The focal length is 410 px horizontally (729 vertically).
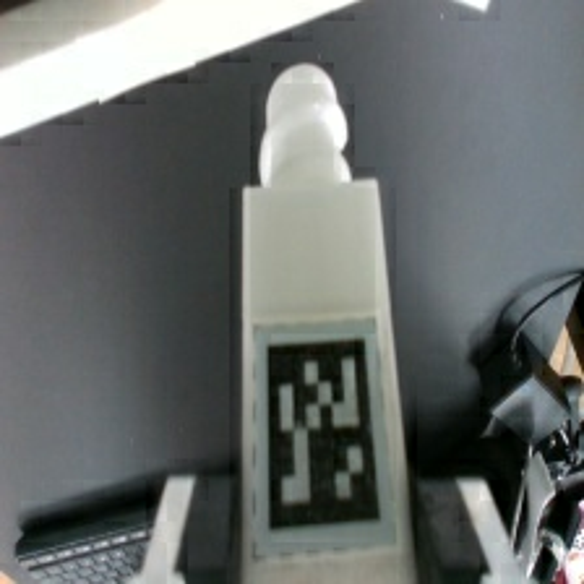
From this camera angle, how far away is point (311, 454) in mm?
76

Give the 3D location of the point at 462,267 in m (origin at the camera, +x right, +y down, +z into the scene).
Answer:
(0.150, -0.010, 0.372)

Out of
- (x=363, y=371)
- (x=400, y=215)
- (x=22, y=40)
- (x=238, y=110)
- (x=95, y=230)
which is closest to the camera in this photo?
(x=363, y=371)

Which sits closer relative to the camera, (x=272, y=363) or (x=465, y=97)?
(x=272, y=363)

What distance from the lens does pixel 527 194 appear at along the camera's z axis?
0.339m

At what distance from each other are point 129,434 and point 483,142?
0.359 metres

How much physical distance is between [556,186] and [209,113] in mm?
281

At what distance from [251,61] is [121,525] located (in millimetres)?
380

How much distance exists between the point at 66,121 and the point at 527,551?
52.0cm

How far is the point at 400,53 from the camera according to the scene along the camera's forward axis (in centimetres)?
25.9

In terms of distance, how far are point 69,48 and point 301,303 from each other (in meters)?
0.167

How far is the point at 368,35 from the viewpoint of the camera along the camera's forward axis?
9.83 inches

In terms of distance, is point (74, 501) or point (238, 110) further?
point (74, 501)

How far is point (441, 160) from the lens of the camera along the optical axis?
1.006 feet

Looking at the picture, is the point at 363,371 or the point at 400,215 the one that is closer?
the point at 363,371

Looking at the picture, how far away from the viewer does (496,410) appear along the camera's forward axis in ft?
1.469

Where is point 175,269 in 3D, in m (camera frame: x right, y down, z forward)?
(-0.093, -0.008, 0.319)

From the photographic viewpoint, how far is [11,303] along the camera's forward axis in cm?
31.0

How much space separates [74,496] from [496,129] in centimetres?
47.2

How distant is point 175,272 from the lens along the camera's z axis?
1.051 ft

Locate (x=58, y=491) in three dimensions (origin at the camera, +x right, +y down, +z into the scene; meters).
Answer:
(-0.261, 0.126, 0.454)

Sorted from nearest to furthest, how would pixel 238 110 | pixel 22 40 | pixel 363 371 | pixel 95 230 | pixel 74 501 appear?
pixel 363 371
pixel 22 40
pixel 238 110
pixel 95 230
pixel 74 501

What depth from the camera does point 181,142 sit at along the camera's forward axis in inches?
10.45
